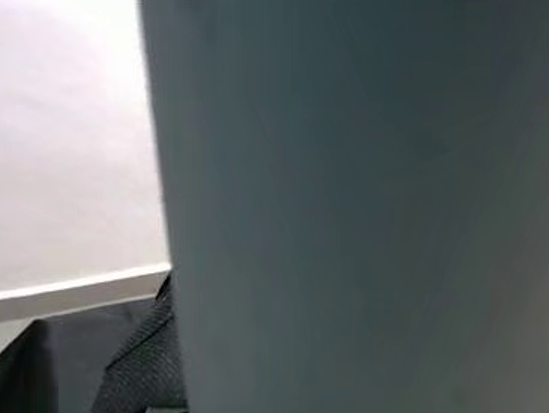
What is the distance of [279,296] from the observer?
0.051 meters

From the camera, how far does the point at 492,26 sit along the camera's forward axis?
0.121ft

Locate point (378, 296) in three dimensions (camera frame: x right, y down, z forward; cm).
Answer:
(0.8, 0.7, 4.8)

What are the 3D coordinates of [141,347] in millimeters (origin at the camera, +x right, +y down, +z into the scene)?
(-18, 19, 83)

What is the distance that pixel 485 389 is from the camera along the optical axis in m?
0.051

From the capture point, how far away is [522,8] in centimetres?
3.6

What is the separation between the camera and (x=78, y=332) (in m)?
0.443

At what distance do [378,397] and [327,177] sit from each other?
21 millimetres

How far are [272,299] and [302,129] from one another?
0.016m

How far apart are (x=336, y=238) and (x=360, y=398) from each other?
0.052ft

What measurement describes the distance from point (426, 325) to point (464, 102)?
0.019 metres

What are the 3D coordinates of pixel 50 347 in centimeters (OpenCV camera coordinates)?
(-15.8, 9.9, 43.6)

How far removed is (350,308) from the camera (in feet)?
0.161

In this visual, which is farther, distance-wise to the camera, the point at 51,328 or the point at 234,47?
the point at 51,328

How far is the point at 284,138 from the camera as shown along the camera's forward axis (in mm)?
44

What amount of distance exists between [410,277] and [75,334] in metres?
0.432

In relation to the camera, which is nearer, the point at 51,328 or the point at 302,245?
the point at 302,245

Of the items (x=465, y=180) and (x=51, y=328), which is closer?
(x=465, y=180)

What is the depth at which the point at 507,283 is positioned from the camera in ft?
0.150

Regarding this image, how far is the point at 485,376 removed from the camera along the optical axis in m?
0.050
